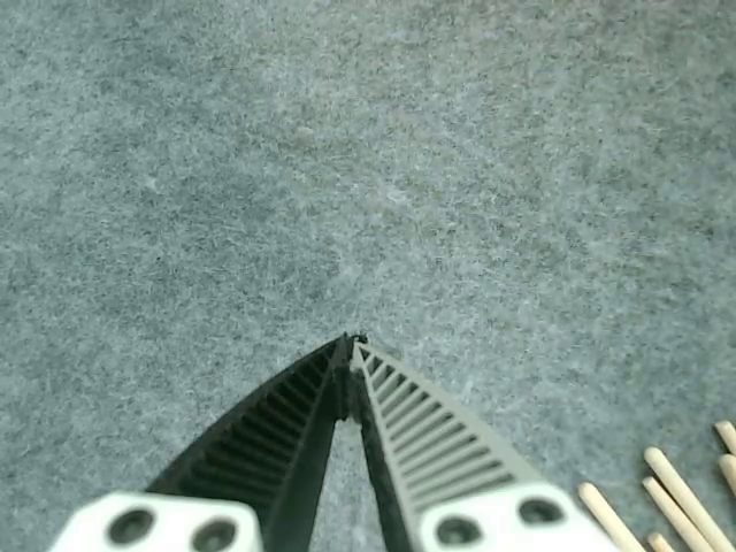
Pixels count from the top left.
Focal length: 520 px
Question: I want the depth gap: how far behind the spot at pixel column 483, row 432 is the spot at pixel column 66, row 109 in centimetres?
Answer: about 10.4 centimeters

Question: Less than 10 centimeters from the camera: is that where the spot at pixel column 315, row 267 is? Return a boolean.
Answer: false

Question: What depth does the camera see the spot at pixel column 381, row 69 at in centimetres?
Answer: about 19.5 centimeters

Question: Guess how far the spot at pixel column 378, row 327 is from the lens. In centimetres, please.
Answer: about 17.7 centimeters

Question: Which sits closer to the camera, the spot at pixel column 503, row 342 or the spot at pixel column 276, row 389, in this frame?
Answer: the spot at pixel column 276, row 389

